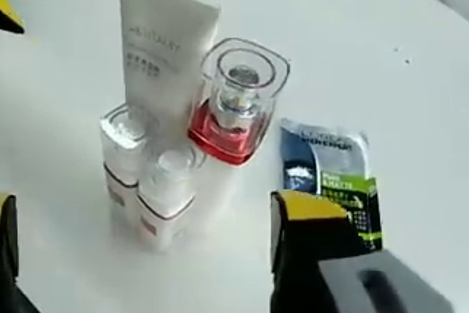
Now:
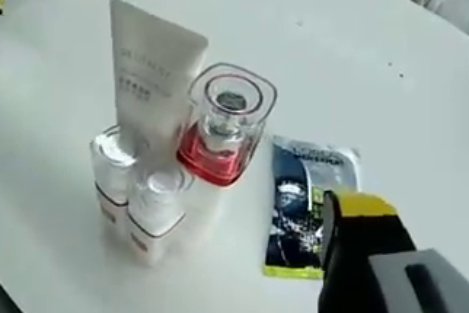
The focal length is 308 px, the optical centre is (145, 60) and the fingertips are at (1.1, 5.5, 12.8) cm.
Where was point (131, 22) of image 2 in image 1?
out of view
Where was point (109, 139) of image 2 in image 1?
[117, 119]
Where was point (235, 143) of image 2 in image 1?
[247, 119]
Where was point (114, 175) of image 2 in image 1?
[123, 156]
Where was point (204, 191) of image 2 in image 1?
[216, 169]
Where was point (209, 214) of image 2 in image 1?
[221, 194]
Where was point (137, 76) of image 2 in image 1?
[146, 51]
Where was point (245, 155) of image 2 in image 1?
[257, 132]
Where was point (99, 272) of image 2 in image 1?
[107, 258]
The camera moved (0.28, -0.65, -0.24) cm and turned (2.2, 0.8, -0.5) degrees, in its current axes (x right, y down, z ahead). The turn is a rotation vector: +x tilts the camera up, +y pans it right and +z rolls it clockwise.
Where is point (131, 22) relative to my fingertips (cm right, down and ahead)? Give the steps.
Same point in image 1: out of view, so can't triangulate
Depth ~ 15.4 cm
Right of the camera = (x - centre x) * depth / focal length = (131 - 145) * 15.4 / 308 = -0.7 cm
Down from the camera = (y - centre y) * depth / focal length = (22 - 60) * 15.4 / 308 = -1.9 cm
From the fingertips = (right, down, depth) - fingertips = (-0.7, -1.9, 15.4) - (1.1, 5.5, 12.8) = (-1.8, -7.4, 2.6) cm
Would closing now pinch that exact spot? no
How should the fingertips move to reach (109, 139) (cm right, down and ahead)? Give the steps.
Same point in image 1: (117, 119)
Lens distortion: too large to triangulate
Depth ~ 16.7 cm
Right of the camera = (x - centre x) * depth / focal length = (109 - 145) * 16.7 / 308 = -2.0 cm
Down from the camera = (y - centre y) * depth / focal length = (139 - 60) * 16.7 / 308 = 4.3 cm
From the fingertips = (right, down, depth) - fingertips = (-2.0, 4.3, 16.7) - (1.1, 5.5, 12.8) = (-3.1, -1.2, 3.9) cm
Would closing now pinch that exact spot? no
